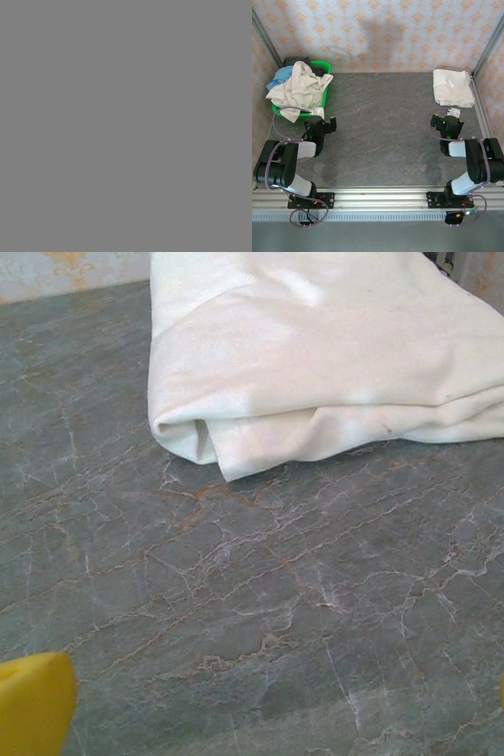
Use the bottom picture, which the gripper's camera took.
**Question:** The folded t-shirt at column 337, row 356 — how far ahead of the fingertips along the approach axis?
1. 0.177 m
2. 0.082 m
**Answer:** 1. 0.177 m

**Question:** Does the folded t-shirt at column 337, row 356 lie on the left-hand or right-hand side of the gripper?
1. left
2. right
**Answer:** 2. right

